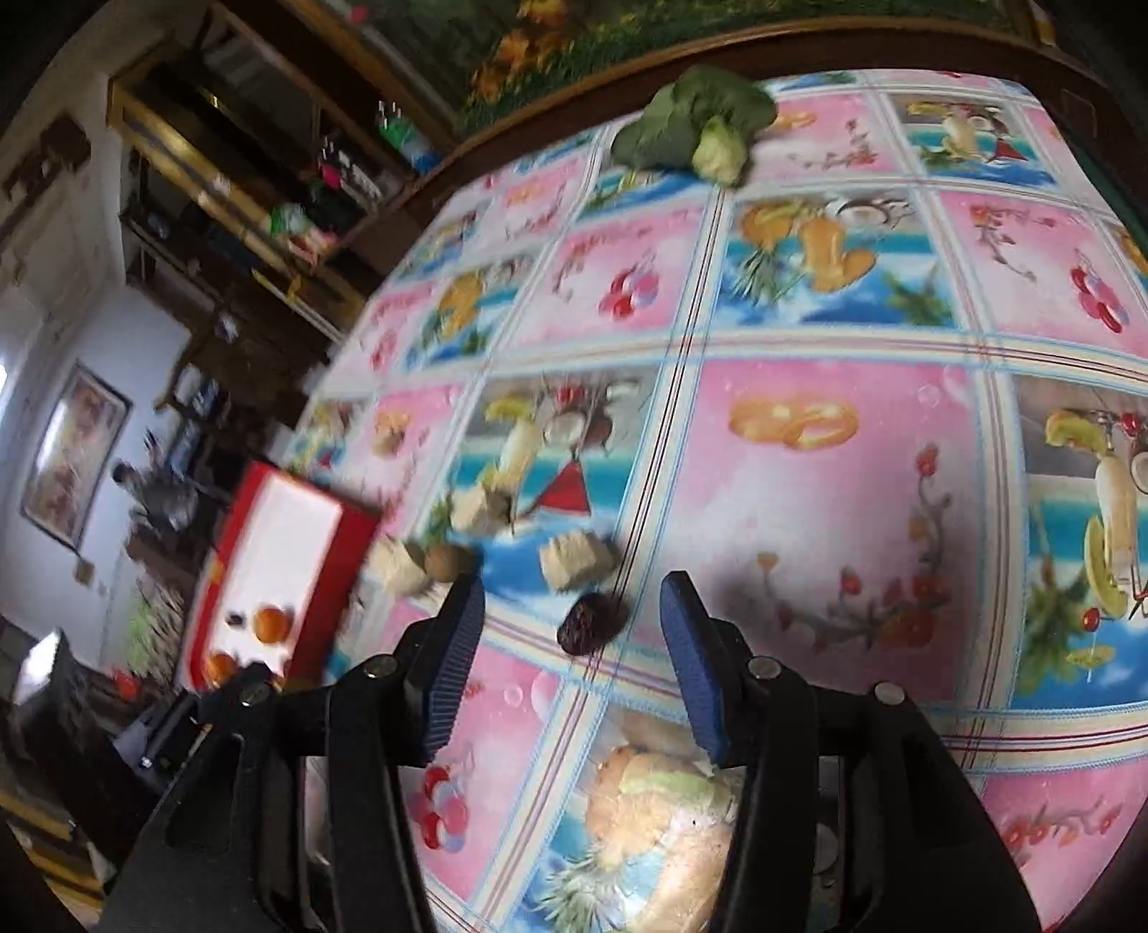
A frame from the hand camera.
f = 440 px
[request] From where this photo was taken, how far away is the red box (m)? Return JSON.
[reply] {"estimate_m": 0.332}
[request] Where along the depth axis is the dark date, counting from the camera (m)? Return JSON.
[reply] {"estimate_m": 0.151}
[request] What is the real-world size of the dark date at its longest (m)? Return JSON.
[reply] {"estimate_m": 0.031}
